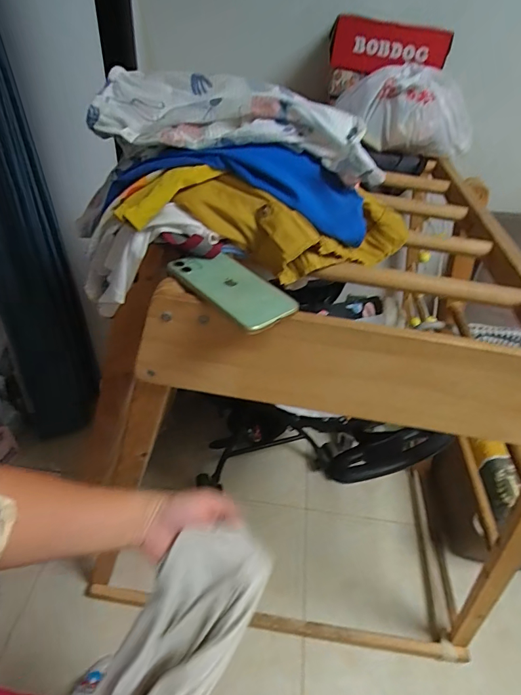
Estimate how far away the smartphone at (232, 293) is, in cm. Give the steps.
Edge pixels: (168, 264), (298, 309)
Actual size across the view ≈ 15.3 cm
Size in pixels = √((298 - 168)² + (309 - 264)²) = 138 px
Focal length ≈ 400 px
Depth = focal length · actual size / size in pixels = 400 · 15.3 / 138 = 44.3 cm
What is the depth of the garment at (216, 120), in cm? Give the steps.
Edge pixels: (85, 120), (378, 169)
Actual size across the view ≈ 38.3 cm
Size in pixels = √((378 - 85)² + (169 - 120)²) = 297 px
Depth = focal length · actual size / size in pixels = 400 · 38.3 / 297 = 51.6 cm
